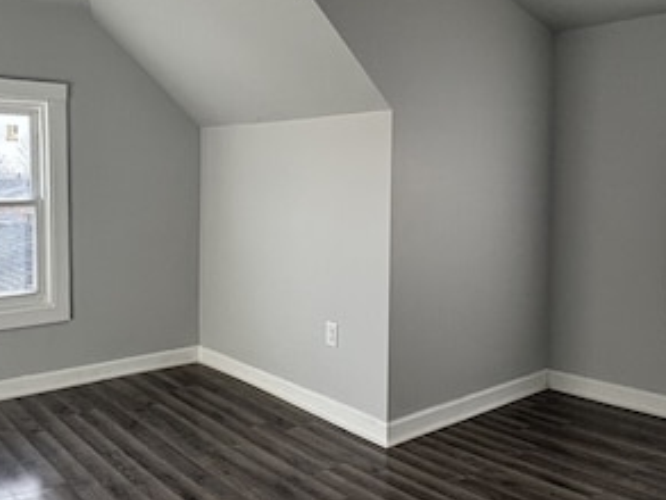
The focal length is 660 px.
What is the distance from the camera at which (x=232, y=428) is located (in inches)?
143

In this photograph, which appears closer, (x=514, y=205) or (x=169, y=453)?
(x=169, y=453)

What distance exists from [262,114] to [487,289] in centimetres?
171

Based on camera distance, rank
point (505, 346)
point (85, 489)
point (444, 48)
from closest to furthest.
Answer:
point (85, 489) → point (444, 48) → point (505, 346)

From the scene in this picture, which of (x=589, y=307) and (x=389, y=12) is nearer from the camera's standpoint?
(x=389, y=12)

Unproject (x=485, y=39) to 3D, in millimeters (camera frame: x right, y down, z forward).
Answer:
(845, -1204, 3837)

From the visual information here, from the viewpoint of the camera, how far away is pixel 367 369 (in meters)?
3.59

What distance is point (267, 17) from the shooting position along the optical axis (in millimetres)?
3175

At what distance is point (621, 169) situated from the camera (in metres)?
4.19

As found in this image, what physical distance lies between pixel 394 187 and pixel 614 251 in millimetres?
1659

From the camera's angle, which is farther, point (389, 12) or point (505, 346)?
point (505, 346)

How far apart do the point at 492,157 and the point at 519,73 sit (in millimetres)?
581

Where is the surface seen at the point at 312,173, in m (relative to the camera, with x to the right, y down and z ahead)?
(-0.14, -0.45, 3.86)

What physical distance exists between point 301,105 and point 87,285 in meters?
1.87

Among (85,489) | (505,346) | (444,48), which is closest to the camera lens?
(85,489)

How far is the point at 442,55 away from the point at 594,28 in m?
1.25

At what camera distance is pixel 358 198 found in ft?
11.7

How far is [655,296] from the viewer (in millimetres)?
4117

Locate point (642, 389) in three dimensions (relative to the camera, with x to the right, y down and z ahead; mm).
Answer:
(1798, 814, 4210)

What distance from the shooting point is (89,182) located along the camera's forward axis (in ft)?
13.8

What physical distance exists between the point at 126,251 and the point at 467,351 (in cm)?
230

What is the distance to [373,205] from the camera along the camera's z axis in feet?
11.4

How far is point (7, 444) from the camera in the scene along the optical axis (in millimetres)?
3283
